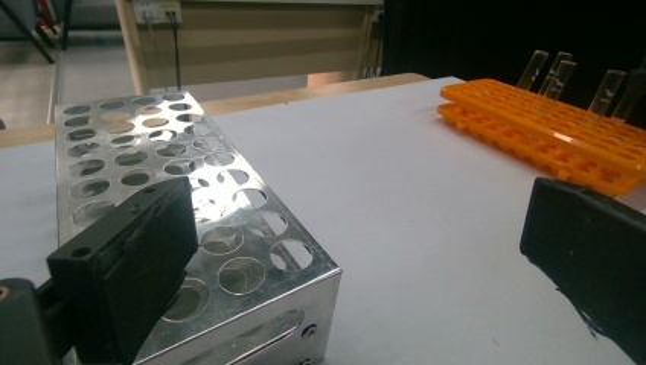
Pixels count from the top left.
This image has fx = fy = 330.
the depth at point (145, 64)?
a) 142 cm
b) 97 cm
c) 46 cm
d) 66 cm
a
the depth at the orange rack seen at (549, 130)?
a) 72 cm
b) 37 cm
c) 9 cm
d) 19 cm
b
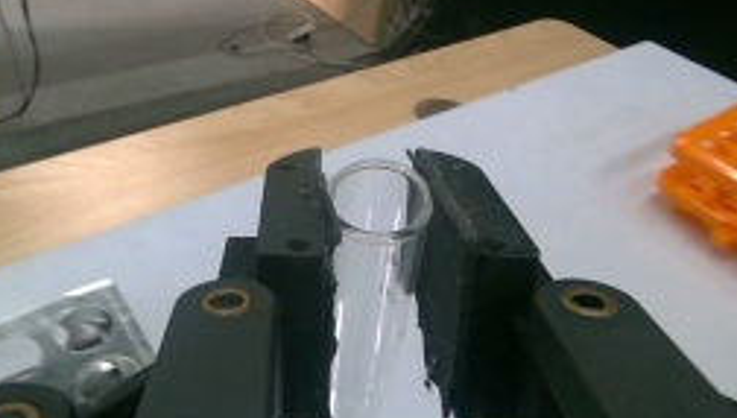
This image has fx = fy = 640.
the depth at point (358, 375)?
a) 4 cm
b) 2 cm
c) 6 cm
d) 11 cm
d
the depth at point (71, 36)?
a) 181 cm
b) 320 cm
a
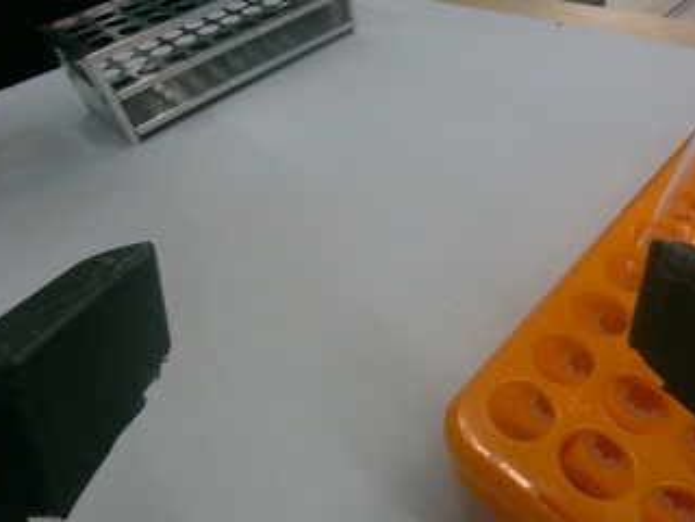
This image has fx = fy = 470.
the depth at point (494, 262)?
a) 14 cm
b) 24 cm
b
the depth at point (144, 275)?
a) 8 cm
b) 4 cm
a
